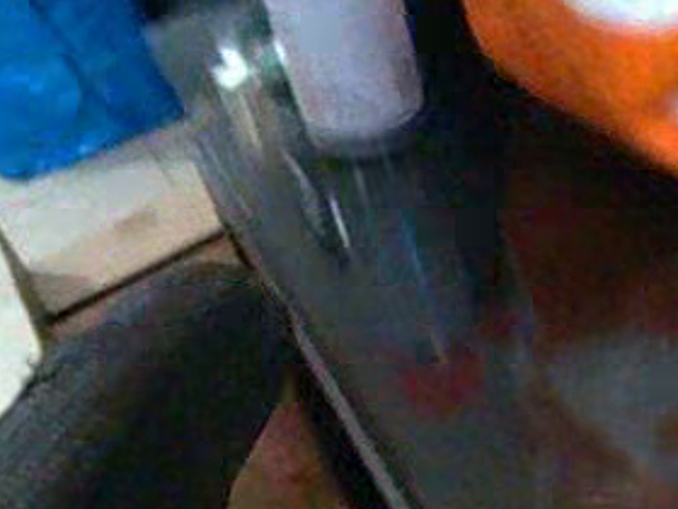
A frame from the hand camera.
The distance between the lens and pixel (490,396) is 33.0 centimetres.
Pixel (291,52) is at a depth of 42.1 centimetres.
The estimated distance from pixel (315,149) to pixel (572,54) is 14.6 centimetres.
